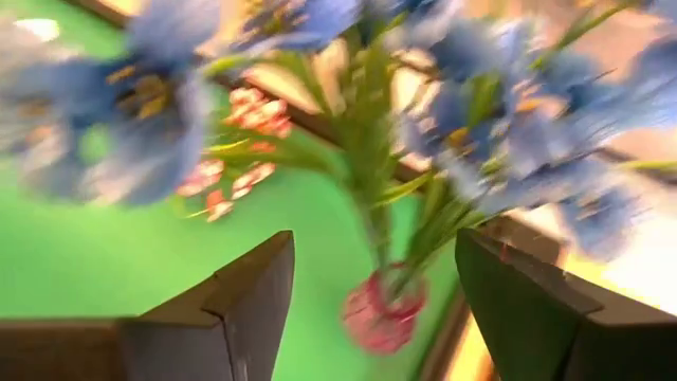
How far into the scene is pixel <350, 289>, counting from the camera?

12.8 inches

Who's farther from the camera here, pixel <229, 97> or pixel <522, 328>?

Pixel <229, 97>

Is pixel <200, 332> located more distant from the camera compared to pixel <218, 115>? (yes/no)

No

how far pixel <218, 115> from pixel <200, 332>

15.7 inches

